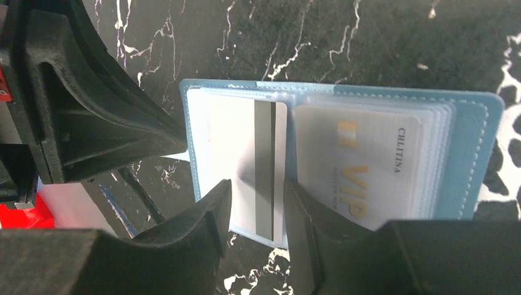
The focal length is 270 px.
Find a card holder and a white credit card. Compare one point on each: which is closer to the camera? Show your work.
Card holder: pixel (449, 119), depth ≈ 9.6 cm
White credit card: pixel (359, 153), depth ≈ 11.6 cm
Compare the depths: 9.6 < 11.6
Answer: card holder
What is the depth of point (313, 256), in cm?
6.9
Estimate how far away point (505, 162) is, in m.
0.093
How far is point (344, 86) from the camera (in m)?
0.118
